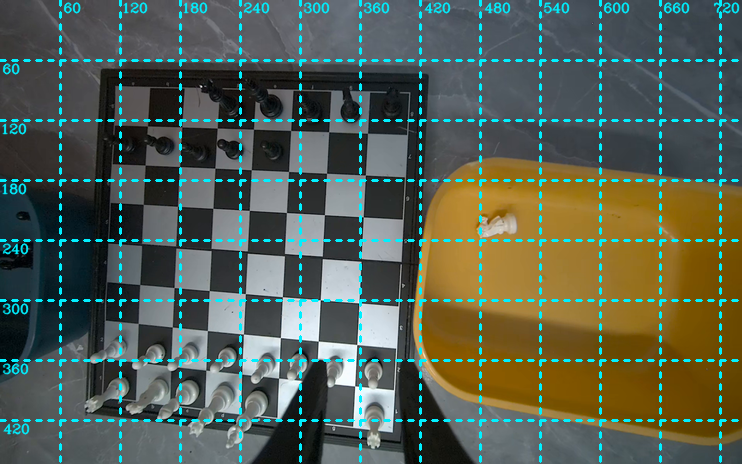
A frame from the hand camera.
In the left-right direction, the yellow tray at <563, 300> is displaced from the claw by 187 millimetres right.
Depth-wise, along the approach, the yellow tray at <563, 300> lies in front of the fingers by 121 millimetres.
